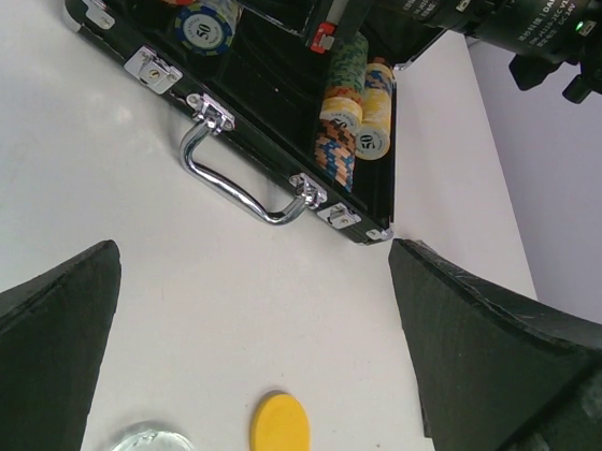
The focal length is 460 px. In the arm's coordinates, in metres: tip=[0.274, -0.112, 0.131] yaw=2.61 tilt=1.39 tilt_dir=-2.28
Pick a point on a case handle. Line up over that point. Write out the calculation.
Case handle: at (232, 190)
Spot straight below the gripper: (83, 306)
Gap right in the image: about 0.087 m
Gap up in the image: about 0.091 m
Image right, in the arm's axes = (cos(yaw), sin(yaw)) = (cos(2.61), sin(2.61)) = (-0.862, 0.507)
Image up, in the arm's axes = (-sin(yaw), cos(yaw)) = (-0.507, -0.862)
Move = gap right * image right + gap up * image up = 0.087 * (-0.862, 0.507) + 0.091 * (-0.507, -0.862) = (-0.121, -0.034) m
Goal = tip + move = (0.274, -0.112) + (-0.121, -0.034) = (0.153, -0.146) m
Distance to move = sqrt((-0.121)^2 + (-0.034)^2) = 0.126 m
Lined up to begin with (within 0.02 m)? 0.126 >= 0.02, so no
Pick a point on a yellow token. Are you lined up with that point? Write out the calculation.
Yellow token: at (281, 424)
Spot straight below the gripper: (83, 306)
Gap right in the image: about 0.140 m
Gap up in the image: about -0.056 m
Image right, in the arm's axes = (cos(yaw), sin(yaw)) = (cos(2.61), sin(2.61)) = (-0.862, 0.507)
Image up, in the arm's axes = (-sin(yaw), cos(yaw)) = (-0.507, -0.862)
Move = gap right * image right + gap up * image up = 0.140 * (-0.862, 0.507) + (-0.056) * (-0.507, -0.862) = (-0.092, 0.119) m
Goal = tip + move = (0.274, -0.112) + (-0.092, 0.119) = (0.182, 0.007) m
Distance to move = sqrt((-0.092)^2 + 0.119^2) = 0.150 m
Lined up (within 0.02 m)? 0.150 >= 0.02, so no
